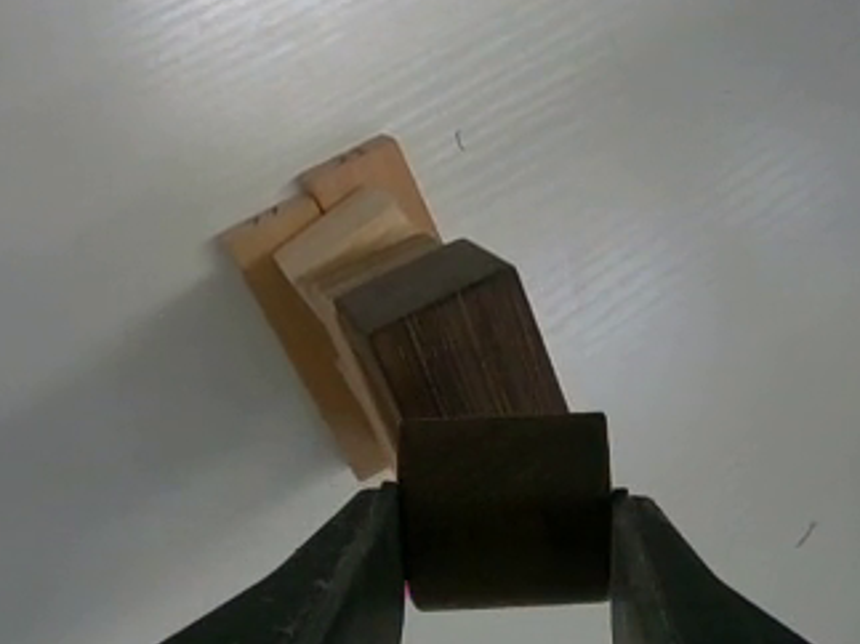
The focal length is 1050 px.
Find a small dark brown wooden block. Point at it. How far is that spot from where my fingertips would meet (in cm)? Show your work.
Where the fingertips would meet: at (505, 509), depth ≈ 14.9 cm
Small dark brown wooden block: at (504, 496), depth ≈ 14.6 cm
Forward = object depth − fingertip depth = 14.6 − 14.9 = -0.3 cm
Right of the fingertips ≈ 0.0 cm
Down from the fingertips ≈ -0.2 cm
Distance = √(forward² + right² + down²) = √((-0.3)² + 0.0² + (-0.2)²) = 0.4 cm
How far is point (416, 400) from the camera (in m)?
0.186
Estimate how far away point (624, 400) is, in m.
0.324
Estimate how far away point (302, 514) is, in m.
0.295
